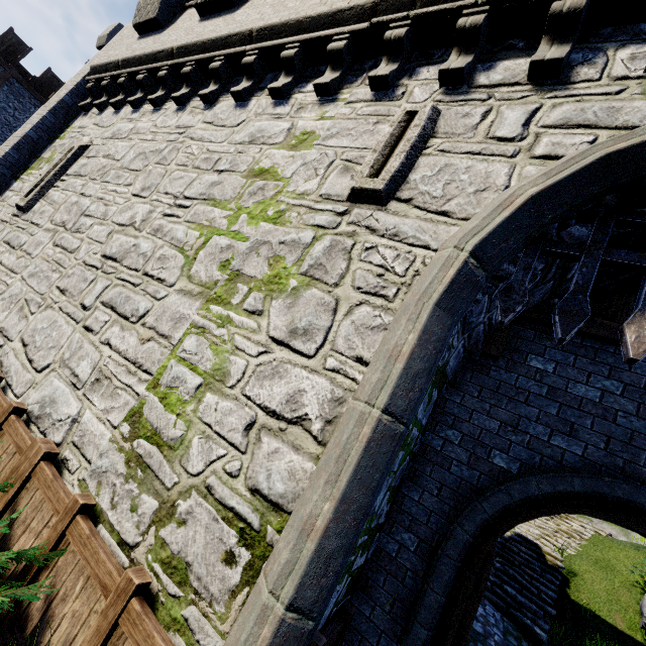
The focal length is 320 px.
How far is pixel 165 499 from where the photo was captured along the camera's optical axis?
9.51 feet

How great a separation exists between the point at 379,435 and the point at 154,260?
4.15m

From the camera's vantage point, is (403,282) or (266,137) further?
(266,137)

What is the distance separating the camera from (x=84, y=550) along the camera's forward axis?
2754 mm

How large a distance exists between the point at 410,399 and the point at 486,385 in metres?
2.89

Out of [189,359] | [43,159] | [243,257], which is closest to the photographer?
[189,359]

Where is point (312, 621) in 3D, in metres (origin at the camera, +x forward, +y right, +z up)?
(2.04, -0.07, -1.88)

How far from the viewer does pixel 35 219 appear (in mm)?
7242

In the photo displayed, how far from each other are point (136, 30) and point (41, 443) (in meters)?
11.7

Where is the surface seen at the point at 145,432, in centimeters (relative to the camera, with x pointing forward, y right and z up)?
(332, -182, -113)

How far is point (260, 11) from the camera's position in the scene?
6.56 m

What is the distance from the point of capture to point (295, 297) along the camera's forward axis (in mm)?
3418

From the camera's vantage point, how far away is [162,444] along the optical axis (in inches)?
125

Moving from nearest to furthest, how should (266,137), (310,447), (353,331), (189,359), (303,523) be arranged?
(303,523) → (310,447) → (353,331) → (189,359) → (266,137)

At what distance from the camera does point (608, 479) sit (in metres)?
3.63

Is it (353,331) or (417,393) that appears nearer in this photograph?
(417,393)

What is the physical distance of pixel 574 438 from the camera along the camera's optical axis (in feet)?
13.3

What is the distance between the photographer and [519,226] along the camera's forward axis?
2.69 metres

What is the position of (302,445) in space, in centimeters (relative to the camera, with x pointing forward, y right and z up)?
(266, -17, -101)

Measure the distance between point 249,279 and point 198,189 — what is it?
249cm

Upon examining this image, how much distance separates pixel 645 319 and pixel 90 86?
13.7 meters

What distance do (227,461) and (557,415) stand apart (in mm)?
4156

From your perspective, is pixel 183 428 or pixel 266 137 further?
pixel 266 137
